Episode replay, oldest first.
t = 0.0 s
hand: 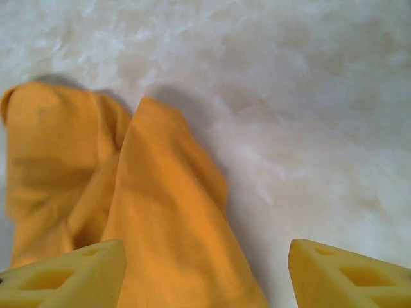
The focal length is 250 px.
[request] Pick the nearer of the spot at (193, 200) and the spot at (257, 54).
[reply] spot at (193, 200)
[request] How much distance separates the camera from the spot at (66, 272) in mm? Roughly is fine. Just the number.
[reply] 70
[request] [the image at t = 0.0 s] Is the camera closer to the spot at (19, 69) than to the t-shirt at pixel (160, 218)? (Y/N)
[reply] N
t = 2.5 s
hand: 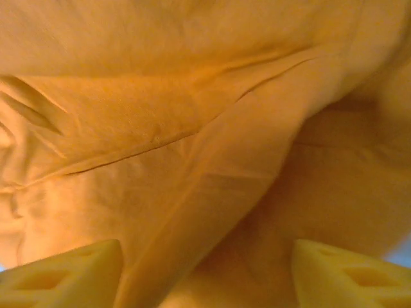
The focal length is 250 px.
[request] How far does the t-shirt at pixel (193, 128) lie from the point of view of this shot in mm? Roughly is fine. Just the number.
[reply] 107
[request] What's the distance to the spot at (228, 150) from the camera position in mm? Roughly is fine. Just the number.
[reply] 95
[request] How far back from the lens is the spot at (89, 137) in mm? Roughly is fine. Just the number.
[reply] 117
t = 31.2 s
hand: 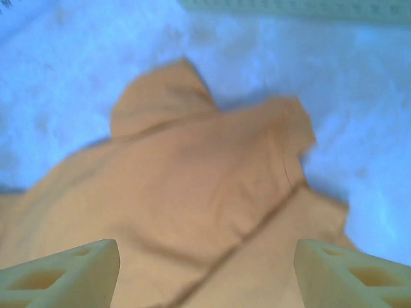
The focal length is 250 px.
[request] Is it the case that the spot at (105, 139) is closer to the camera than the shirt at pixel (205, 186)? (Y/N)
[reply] N
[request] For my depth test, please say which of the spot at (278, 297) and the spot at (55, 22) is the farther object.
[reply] spot at (55, 22)
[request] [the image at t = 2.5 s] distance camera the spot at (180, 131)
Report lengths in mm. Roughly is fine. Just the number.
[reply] 109
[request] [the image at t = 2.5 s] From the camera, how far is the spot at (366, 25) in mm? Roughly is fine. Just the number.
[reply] 83
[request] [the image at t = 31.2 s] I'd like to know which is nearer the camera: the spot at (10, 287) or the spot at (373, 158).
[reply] spot at (10, 287)
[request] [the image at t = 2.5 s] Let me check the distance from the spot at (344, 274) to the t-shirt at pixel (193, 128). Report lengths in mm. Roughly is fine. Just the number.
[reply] 73
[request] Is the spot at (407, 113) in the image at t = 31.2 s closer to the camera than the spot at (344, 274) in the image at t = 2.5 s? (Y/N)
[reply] N
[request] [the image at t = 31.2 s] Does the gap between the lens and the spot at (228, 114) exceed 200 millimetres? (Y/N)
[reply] Y
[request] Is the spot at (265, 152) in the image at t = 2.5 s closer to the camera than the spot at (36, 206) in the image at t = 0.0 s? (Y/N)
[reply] Y
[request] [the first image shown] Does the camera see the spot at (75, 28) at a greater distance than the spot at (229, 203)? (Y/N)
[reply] Y
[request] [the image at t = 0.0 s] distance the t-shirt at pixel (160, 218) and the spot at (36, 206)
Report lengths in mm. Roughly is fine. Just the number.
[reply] 127
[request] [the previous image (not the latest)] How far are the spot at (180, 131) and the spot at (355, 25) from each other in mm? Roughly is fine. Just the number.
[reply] 73
